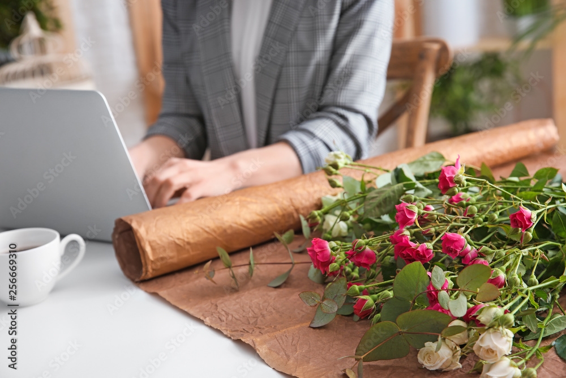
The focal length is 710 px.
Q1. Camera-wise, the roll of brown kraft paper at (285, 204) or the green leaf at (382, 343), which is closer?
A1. green leaf

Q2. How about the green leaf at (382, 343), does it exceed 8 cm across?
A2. no

